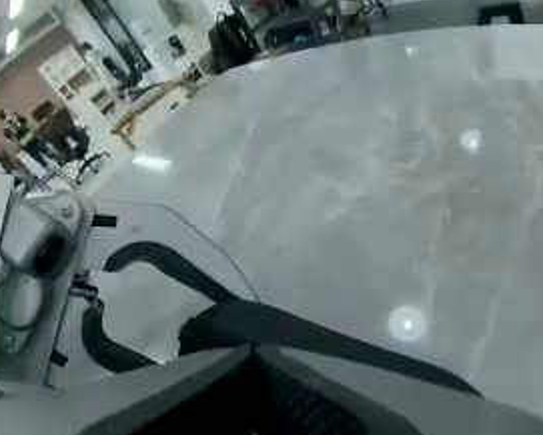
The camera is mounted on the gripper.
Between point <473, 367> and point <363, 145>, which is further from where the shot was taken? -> point <363, 145>
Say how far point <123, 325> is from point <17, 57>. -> 5.48 m
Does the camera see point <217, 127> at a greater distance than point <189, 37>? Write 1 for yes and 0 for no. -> 0
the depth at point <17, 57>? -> 3.41 m
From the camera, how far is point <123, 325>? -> 0.28 m
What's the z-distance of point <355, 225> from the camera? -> 0.24 m
